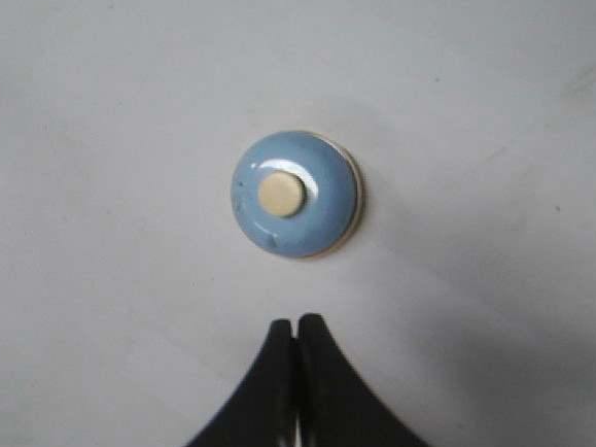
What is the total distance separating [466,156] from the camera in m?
0.243

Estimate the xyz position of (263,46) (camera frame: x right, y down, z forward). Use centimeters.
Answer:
(-1.8, -9.1, 26.1)

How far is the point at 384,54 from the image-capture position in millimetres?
250

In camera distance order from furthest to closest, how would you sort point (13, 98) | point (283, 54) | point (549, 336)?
1. point (13, 98)
2. point (283, 54)
3. point (549, 336)

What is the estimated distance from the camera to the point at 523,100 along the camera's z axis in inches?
9.39

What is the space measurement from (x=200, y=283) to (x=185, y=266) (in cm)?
1.2

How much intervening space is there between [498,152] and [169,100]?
169 millimetres

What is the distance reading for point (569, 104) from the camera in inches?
9.26

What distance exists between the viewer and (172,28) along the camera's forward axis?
0.887 ft

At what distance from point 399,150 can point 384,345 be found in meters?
0.096

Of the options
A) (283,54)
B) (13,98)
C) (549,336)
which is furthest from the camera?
(13,98)

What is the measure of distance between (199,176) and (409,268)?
0.118 metres

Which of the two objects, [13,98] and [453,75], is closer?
[453,75]

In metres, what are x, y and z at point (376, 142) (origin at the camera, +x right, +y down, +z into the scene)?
(0.039, -0.040, 0.251)

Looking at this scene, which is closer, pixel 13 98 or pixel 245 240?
pixel 245 240

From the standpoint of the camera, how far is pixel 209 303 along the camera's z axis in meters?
0.268

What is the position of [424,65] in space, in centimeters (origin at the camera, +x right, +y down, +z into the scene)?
(6.1, -7.6, 24.6)

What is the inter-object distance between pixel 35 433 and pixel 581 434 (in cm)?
28.3

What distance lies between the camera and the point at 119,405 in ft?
0.911

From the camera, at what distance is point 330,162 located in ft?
0.741

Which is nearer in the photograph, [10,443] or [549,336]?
[549,336]

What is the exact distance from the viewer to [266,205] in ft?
0.716
